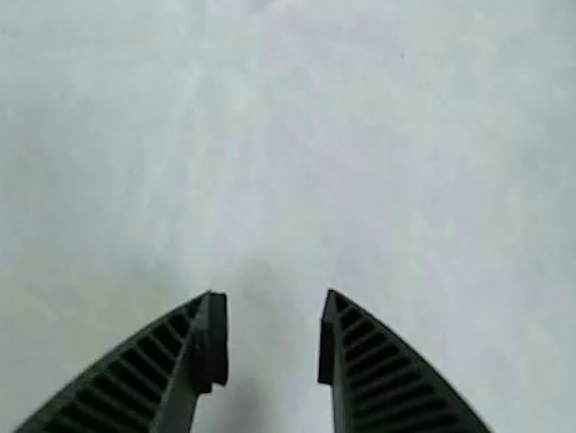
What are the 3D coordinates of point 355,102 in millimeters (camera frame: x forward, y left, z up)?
(175, -19, 32)

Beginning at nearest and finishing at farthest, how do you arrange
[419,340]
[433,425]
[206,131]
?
[433,425]
[419,340]
[206,131]

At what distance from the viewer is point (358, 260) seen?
0.524 ft

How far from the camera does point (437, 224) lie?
6.27 inches

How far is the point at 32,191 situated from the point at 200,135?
0.177ft

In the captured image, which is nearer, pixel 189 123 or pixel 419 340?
pixel 419 340

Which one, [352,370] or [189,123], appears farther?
[189,123]

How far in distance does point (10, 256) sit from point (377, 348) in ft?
0.385

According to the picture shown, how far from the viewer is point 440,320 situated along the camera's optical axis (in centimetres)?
15.1

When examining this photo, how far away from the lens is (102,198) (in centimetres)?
17.9

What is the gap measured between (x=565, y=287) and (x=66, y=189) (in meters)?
0.137

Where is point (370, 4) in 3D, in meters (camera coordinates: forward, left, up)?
(0.184, -0.024, 0.062)

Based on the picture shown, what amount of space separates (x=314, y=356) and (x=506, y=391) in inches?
1.76

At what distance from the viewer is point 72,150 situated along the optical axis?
186 mm

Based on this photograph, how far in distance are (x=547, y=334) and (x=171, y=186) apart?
10.4cm

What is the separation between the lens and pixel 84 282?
17.1 cm

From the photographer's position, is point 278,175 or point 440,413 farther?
point 278,175

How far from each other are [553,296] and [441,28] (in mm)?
79

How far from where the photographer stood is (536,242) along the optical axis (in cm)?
15.4

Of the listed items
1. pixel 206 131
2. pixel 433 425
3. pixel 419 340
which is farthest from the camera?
pixel 206 131

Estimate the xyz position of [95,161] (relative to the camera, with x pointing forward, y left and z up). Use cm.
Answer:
(18.3, 5.8, 1.6)

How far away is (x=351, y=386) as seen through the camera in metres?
0.104

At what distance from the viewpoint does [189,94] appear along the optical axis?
0.185 meters
